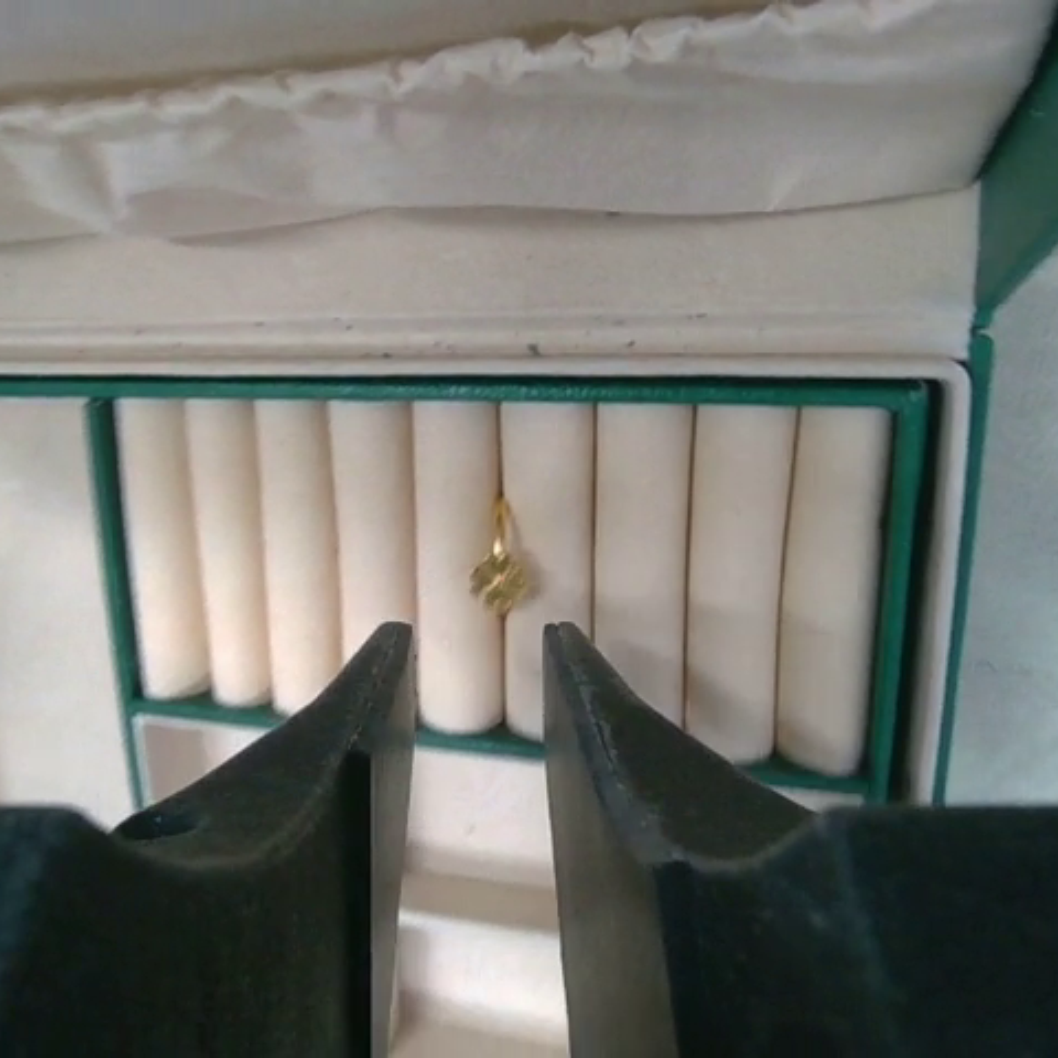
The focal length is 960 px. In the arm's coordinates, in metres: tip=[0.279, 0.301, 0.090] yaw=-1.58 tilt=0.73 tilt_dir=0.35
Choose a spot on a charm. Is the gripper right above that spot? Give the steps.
Charm: pixel (499, 578)
Where the gripper would land: (515, 604)
Offset right in the picture ≈ -0.003 m
Offset up in the picture ≈ 0.005 m
Picture right, in the arm's axes = (cos(yaw), sin(yaw)) = (cos(-1.58), sin(-1.58)) = (-0.009, -1.000)
Picture up, in the arm's axes = (-sin(yaw), cos(yaw)) = (1.000, -0.009)
Move = offset right · picture right + offset up · picture up = -0.003 · (-0.009, -1.000) + 0.005 · (1.000, -0.009) = (0.005, 0.003) m
Target = tip + move = (0.279, 0.301) + (0.005, 0.003) = (0.284, 0.304) m
Length of the move = √(0.005² + 0.003²) = 0.006 m
Lined up (within 0.02 m)? 0.006 < 0.02, so yes
